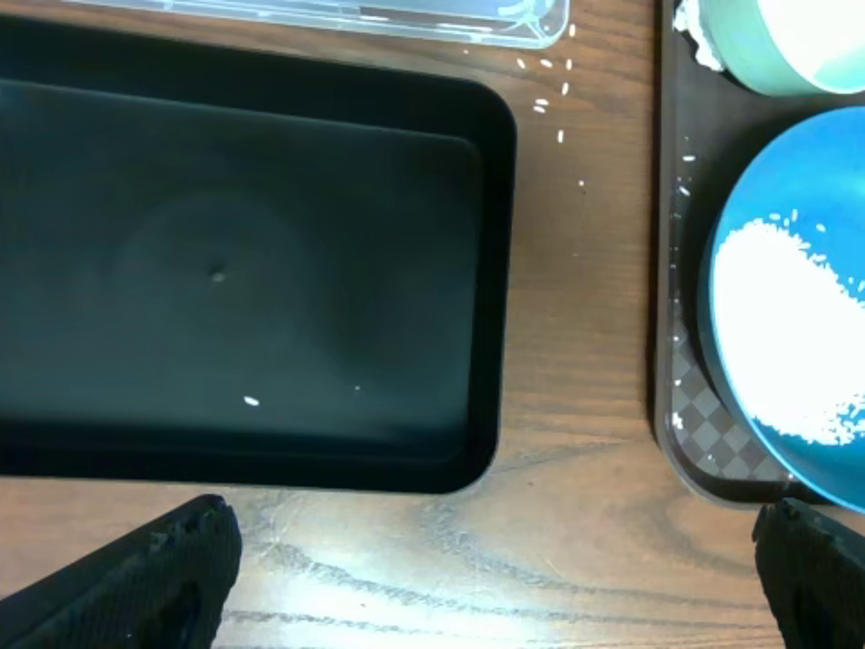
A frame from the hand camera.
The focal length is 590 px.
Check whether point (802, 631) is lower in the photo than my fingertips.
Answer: Yes.
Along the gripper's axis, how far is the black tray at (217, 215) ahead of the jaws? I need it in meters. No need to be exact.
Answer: 0.20m along the approach axis.
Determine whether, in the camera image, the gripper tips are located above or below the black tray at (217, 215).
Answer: The gripper tips appear below the black tray at (217, 215) in the camera image.
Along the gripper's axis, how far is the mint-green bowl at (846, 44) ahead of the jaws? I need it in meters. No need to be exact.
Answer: 0.29m along the approach axis.
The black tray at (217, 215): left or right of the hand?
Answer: Confirmed: left.
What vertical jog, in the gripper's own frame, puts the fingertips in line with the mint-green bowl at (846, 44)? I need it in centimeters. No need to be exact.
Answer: Shift 7cm up.
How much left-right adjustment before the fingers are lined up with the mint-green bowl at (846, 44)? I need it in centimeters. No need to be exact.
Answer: From here, 20cm to the right.
